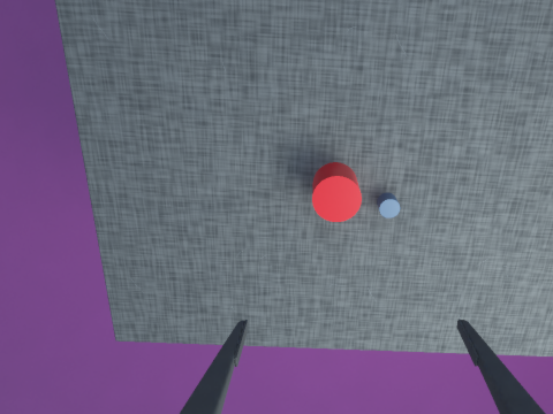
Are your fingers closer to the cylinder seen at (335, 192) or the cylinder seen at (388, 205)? cylinder seen at (335, 192)
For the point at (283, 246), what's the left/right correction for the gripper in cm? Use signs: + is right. -6.4
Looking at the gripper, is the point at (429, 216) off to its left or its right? right
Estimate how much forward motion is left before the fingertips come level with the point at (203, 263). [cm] 28.9
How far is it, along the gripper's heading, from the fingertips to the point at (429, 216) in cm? 29.4
